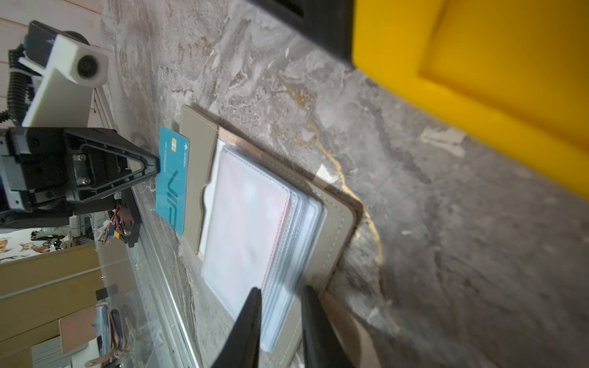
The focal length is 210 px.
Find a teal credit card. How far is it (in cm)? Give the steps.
Location: (175, 144)
Edges: (168, 223), (174, 132)
Apparent size = √((174 - 168)² + (223 - 132)²) = 91 px
True size ≈ 8.3 cm
Depth = focal length × true size / apparent size = 210 × 8.3 / 91 = 19.2 cm
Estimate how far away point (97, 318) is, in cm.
49.4
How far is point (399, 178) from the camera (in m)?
0.072
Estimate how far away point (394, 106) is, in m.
0.071
